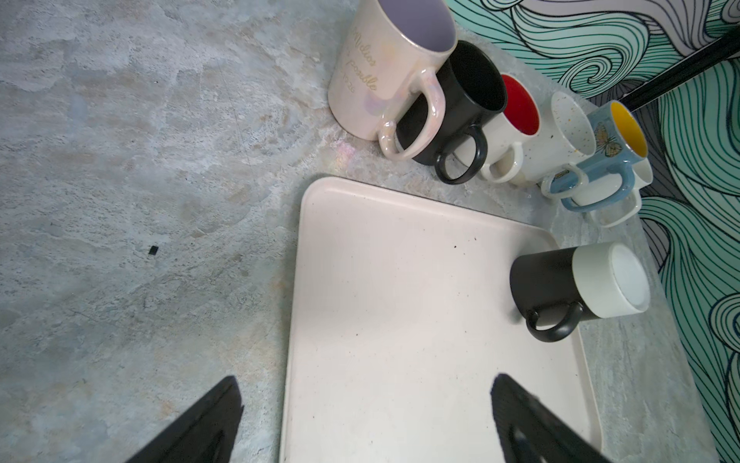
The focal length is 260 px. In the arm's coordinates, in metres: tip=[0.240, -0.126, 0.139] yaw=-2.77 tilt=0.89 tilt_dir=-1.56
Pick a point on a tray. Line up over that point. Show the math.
Tray: pixel (407, 323)
Spot straight below the gripper: (297, 362)
Error right in the picture ≈ 0.105 m
Error up in the picture ≈ 0.029 m
Picture right, in the arm's axes = (cos(yaw), sin(yaw)) = (cos(-2.77), sin(-2.77)) = (-0.932, -0.363)
Picture up, in the arm's axes = (-sin(yaw), cos(yaw)) = (0.363, -0.932)
Move = error right × picture right + error up × picture up = 0.105 × (-0.932, -0.363) + 0.029 × (0.363, -0.932) = (-0.087, -0.065) m
Target = tip + move = (0.240, -0.126) + (-0.087, -0.065) = (0.153, -0.191) m
Distance to move = √((-0.087)² + (-0.065)²) = 0.109 m
Lined up before moving (within 0.02 m)? 0.109 ≥ 0.02, so no
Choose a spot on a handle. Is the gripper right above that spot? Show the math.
Handle: pixel (425, 84)
Spot straight below the gripper: (297, 362)
Error right in the picture ≈ 0.070 m
Error up in the picture ≈ 0.202 m
Picture right, in the arm's axes = (cos(yaw), sin(yaw)) = (cos(-2.77), sin(-2.77)) = (-0.932, -0.363)
Picture up, in the arm's axes = (-sin(yaw), cos(yaw)) = (0.363, -0.932)
Move = error right × picture right + error up × picture up = 0.070 × (-0.932, -0.363) + 0.202 × (0.363, -0.932) = (0.008, -0.214) m
Target = tip + move = (0.240, -0.126) + (0.008, -0.214) = (0.248, -0.340) m
Distance to move = √(0.008² + (-0.214)²) = 0.214 m
Lined up (within 0.02 m)? 0.214 ≥ 0.02, so no
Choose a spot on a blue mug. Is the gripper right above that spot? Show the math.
Blue mug: pixel (620, 137)
Spot straight below the gripper: (297, 362)
Error right in the picture ≈ 0.362 m
Error up in the picture ≈ 0.239 m
Picture right, in the arm's axes = (cos(yaw), sin(yaw)) = (cos(-2.77), sin(-2.77)) = (-0.932, -0.363)
Picture up, in the arm's axes = (-sin(yaw), cos(yaw)) = (0.363, -0.932)
Move = error right × picture right + error up × picture up = 0.362 × (-0.932, -0.363) + 0.239 × (0.363, -0.932) = (-0.251, -0.354) m
Target = tip + move = (0.240, -0.126) + (-0.251, -0.354) = (-0.011, -0.480) m
Distance to move = √((-0.251)² + (-0.354)²) = 0.434 m
Lined up (within 0.02 m)? 0.434 ≥ 0.02, so no
